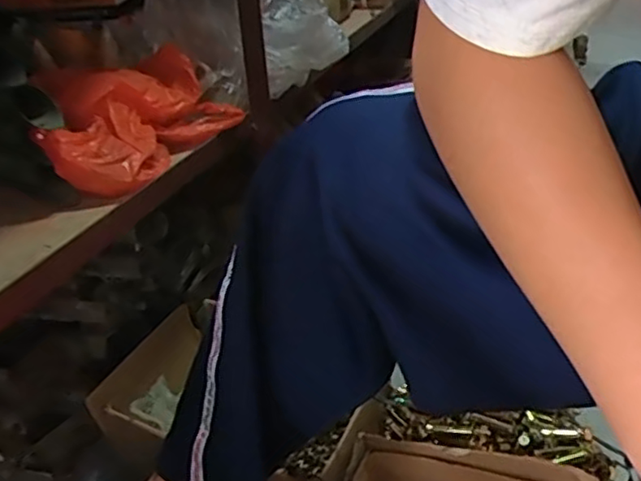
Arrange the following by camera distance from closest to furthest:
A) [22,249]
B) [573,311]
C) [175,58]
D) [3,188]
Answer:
[573,311] < [22,249] < [3,188] < [175,58]

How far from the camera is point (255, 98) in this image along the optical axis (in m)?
0.818

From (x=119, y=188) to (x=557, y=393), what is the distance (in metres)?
0.443

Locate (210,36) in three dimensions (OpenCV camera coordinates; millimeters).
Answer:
(-136, -253, 770)

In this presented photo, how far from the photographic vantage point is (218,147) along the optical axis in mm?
762

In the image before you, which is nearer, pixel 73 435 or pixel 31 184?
pixel 31 184

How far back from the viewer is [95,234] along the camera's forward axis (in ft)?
1.913

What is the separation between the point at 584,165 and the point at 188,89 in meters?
0.569

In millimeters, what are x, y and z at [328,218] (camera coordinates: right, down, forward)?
(5, -12, 346)

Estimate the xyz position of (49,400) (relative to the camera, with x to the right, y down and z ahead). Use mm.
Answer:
(-299, 176, 686)

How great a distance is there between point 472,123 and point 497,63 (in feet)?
0.096

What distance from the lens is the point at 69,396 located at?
28.38 inches

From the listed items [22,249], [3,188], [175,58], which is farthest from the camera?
[175,58]

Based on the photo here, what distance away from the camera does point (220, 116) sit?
2.503 feet

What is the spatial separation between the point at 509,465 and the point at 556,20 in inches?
17.53

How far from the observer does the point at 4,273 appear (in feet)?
1.781

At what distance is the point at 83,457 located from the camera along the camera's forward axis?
0.727 metres

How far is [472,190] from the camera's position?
29.9cm

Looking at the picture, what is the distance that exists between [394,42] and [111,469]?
1259 mm

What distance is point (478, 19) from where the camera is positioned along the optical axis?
285mm

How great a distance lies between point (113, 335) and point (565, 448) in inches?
20.96

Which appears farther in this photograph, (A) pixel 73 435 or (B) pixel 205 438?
(A) pixel 73 435

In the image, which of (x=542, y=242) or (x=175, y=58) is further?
(x=175, y=58)
